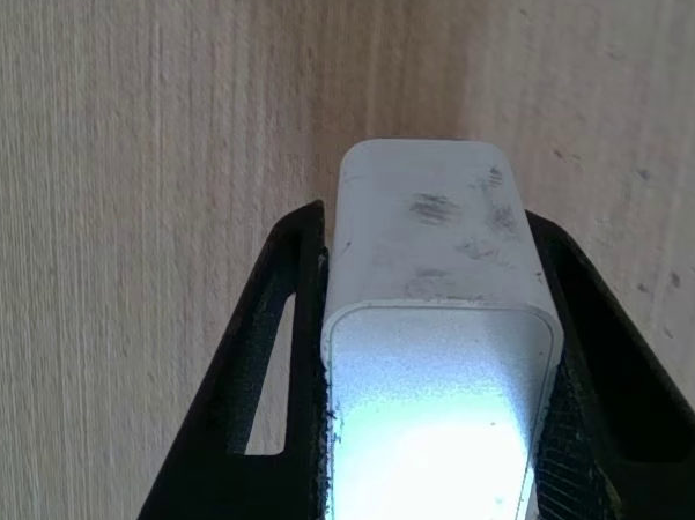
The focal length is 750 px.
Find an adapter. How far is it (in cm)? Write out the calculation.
Pixel: (441, 349)
Edges: (322, 361), (558, 365)
Span in pixels = √((558 - 322)² + (365 - 361)²) = 236 px
Physical span ≈ 3.1 cm
Distance from the camera = focal length × physical span / span in pixels = 750 × 3.1 / 236 = 9.9 cm
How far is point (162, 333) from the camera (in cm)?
17.7
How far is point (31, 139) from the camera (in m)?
0.167
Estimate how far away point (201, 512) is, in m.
0.075
